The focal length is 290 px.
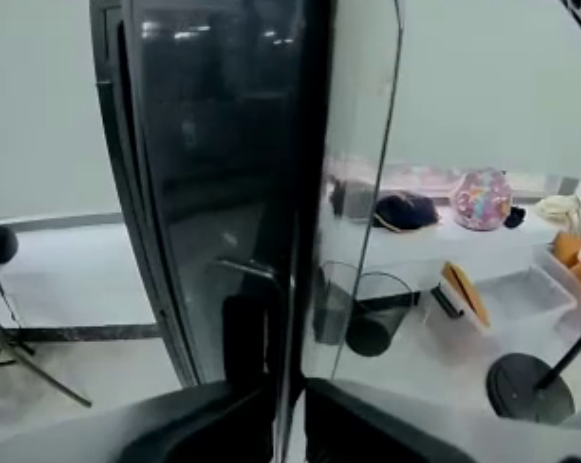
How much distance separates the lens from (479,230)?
1112 mm

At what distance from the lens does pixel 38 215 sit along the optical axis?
86.3cm

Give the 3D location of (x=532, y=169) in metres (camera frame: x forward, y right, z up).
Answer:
(1.234, 1.272, 0.337)

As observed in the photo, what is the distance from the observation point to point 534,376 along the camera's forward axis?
32.59 inches

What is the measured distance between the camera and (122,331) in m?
0.941

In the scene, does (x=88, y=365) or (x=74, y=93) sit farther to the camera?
(x=88, y=365)

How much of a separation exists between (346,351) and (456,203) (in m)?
0.765

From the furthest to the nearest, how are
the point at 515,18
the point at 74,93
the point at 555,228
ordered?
the point at 555,228, the point at 515,18, the point at 74,93

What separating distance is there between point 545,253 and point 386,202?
1.024 m

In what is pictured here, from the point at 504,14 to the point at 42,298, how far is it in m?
2.005

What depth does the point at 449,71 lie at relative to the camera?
2.963 ft

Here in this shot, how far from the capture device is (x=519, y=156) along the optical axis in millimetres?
1171

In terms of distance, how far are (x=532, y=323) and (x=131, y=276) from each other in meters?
1.505

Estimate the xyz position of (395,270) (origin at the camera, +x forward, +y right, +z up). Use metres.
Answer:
(1.034, 0.397, -0.145)

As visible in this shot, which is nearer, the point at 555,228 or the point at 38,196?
the point at 38,196

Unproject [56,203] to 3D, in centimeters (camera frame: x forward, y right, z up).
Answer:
(86.1, -84.2, 10.6)

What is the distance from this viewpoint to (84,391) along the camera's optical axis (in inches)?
30.57

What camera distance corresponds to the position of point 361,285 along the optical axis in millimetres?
1017

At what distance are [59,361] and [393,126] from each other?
5.006ft

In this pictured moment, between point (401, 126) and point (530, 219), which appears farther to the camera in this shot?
point (530, 219)

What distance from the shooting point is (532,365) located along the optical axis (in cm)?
87.2

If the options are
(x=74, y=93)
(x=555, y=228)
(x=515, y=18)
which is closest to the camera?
(x=74, y=93)

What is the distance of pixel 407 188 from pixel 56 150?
4.297 ft
